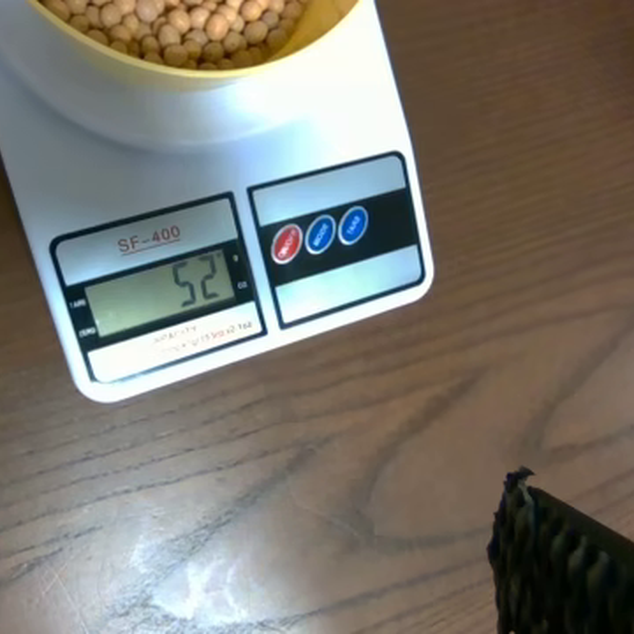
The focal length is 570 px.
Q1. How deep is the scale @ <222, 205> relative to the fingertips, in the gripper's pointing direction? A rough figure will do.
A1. Roughly 0.14 meters

